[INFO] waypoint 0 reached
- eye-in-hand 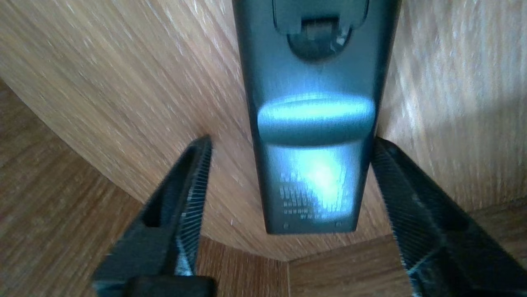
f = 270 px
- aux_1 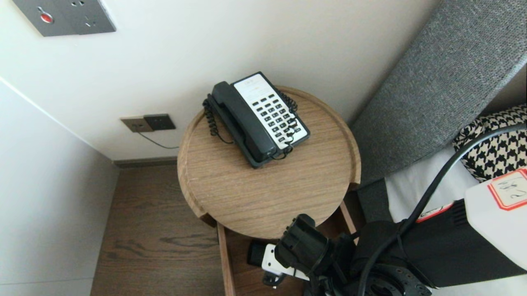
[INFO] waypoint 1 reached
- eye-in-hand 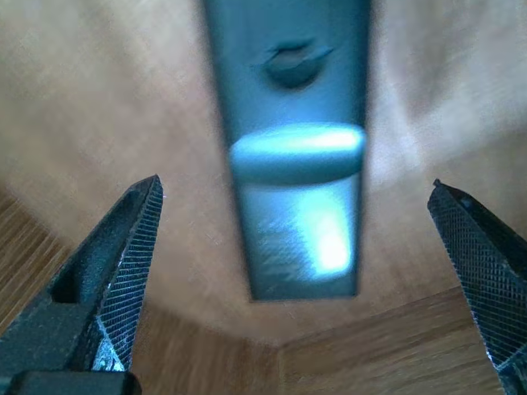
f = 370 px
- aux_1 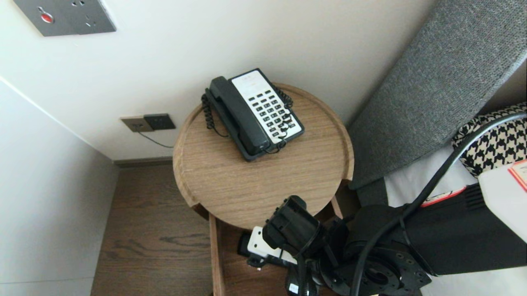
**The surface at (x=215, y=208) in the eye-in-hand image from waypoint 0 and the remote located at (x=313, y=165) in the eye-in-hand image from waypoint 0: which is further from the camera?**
surface at (x=215, y=208) in the eye-in-hand image from waypoint 0

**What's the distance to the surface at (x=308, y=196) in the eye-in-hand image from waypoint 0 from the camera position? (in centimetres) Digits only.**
12.1

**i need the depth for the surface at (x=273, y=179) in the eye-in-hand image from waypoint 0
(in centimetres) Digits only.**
11.6

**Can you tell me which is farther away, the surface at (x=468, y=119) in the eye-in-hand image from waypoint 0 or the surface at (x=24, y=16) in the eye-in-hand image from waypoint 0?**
surface at (x=468, y=119) in the eye-in-hand image from waypoint 0

